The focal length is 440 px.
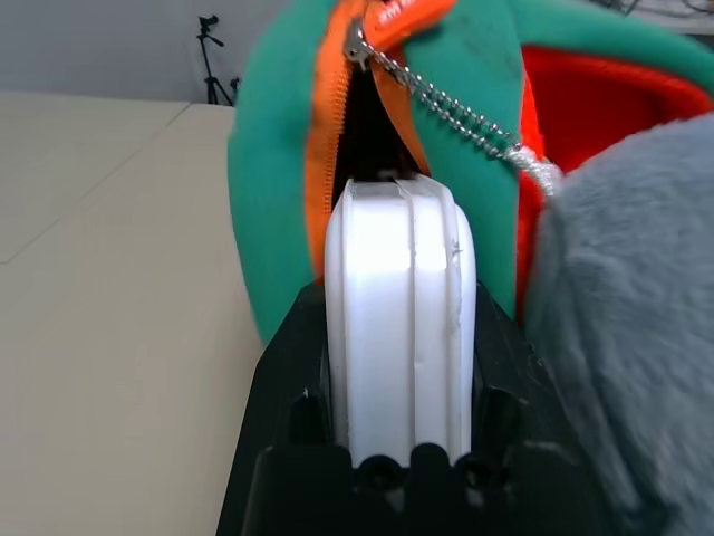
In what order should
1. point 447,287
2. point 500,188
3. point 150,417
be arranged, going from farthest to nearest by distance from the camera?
point 150,417 → point 500,188 → point 447,287

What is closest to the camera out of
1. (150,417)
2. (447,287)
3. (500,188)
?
(447,287)

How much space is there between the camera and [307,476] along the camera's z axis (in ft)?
0.208

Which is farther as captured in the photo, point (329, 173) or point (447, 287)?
point (329, 173)

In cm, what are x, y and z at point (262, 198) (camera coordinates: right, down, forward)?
(-3.1, -2.3, 13.8)

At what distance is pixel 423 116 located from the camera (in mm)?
125

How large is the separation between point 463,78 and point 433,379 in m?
0.083

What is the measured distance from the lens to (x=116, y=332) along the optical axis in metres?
0.342

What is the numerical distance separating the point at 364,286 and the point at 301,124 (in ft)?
0.227

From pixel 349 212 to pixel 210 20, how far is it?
2.434 m

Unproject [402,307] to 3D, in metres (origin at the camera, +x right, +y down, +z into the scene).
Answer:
(0.008, 0.007, 0.087)

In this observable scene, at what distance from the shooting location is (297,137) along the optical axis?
0.134 m

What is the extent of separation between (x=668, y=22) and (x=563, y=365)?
1609mm

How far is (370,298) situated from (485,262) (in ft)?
0.172

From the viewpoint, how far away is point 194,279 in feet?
1.272

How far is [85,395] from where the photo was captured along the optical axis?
299mm

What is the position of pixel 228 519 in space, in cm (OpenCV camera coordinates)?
(-1.9, 3.6, 6.3)

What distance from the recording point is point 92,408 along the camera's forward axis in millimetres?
293

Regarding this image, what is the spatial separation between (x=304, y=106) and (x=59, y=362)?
30.0 centimetres

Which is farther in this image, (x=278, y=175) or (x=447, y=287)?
(x=278, y=175)

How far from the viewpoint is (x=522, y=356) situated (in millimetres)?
87

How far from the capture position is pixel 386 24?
12.5cm

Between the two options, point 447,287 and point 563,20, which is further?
point 563,20
